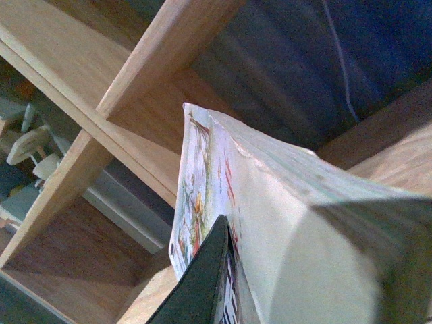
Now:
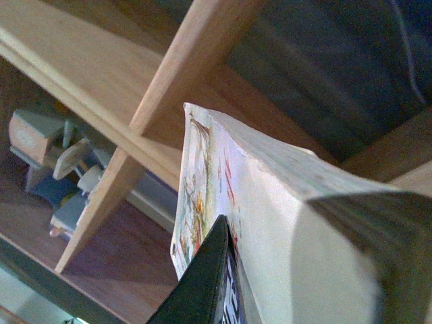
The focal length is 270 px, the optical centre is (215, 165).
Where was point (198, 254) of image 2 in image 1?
on the gripper
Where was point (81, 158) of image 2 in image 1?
[39, 144]
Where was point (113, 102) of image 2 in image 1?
[82, 87]
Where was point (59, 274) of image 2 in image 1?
[0, 269]
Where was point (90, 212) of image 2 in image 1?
[44, 198]
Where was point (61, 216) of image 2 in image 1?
[9, 206]
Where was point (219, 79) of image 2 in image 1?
[184, 81]
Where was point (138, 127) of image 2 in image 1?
[104, 110]
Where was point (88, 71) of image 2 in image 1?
[59, 55]
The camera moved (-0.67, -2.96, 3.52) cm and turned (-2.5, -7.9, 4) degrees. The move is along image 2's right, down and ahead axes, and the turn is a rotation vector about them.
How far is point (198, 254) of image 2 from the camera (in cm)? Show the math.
Same point in image 1: it moves with the camera, so can't triangulate
Depth: about 7.5 cm
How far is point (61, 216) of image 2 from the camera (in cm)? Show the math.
Same point in image 1: (9, 206)
Lens distortion: small
With the camera's turn undone = (9, 206) rotated by (2.5, 7.9, -4) degrees = (66, 203)
Parallax in y = 203 - 216 = -13 px
Pixels from centre = 203 - 165 = 38 px
Depth = (focal length * move down - pixels from centre * move ahead) / parallax = (270 * (-2.96) - 38 * 3.52) / (-13) = (-799.2 - 133.76) / (-13) = -932.96 / (-13) = 71.8 cm
